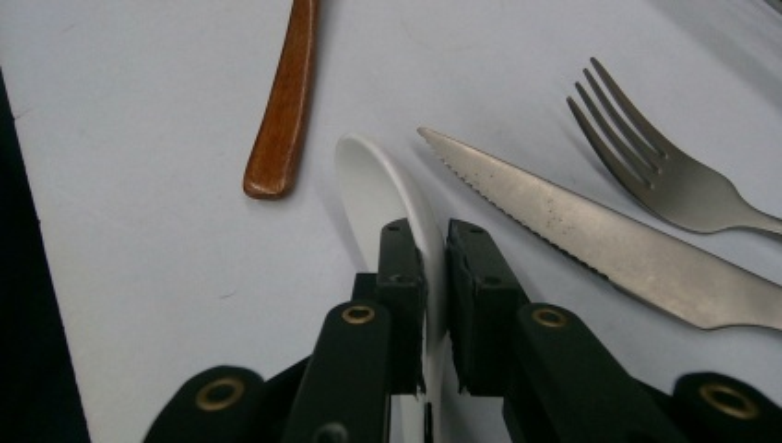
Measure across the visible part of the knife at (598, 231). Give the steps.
Actual size ≈ 1.7 cm
Edge pixels: (585, 262), (609, 208)
Size in the image = sqrt((609 - 585)^2 + (262 - 208)^2) = 59 px
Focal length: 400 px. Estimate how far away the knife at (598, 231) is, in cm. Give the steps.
Distance from the camera = focal length * actual size / size in the image = 400 * 1.7 / 59 = 11.5 cm
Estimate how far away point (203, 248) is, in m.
0.127
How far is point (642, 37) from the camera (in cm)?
14.1
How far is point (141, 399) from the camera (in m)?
0.112
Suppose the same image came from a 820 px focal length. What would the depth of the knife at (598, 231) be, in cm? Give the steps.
Distance from the camera = focal length * actual size / size in the image = 820 * 1.7 / 59 = 23.6 cm
